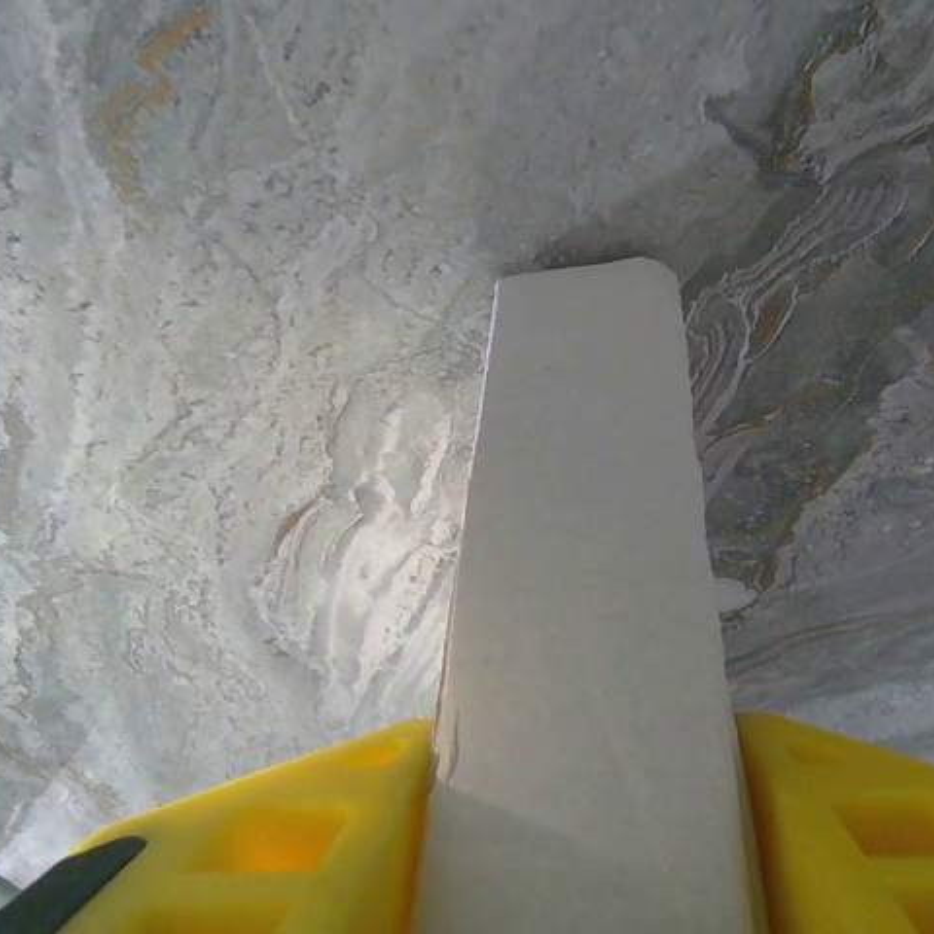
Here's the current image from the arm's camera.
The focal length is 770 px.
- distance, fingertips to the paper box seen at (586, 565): 2.3 centimetres.
